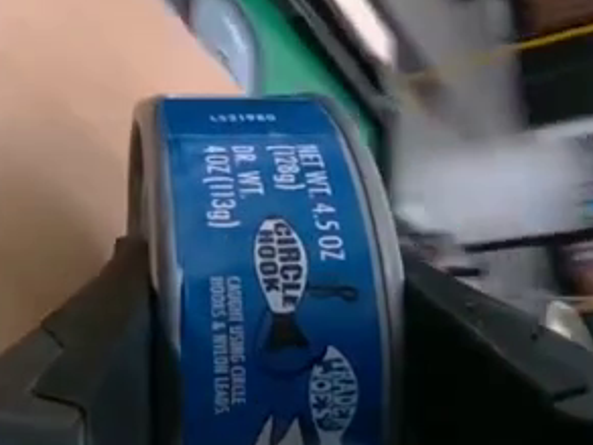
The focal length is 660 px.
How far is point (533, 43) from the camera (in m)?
4.80
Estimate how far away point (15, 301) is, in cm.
13.7
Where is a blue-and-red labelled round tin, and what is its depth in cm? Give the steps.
Location: (258, 196)
Endpoints: (158, 312), (398, 303)
Size in pixels = sqrt((398 - 158)^2 + (312 - 303)^2) = 240 px
Physical size ≈ 3.2 cm
Depth = focal length * physical size / size in pixels = 660 * 3.2 / 240 = 8.8 cm
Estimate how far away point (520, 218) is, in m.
4.46
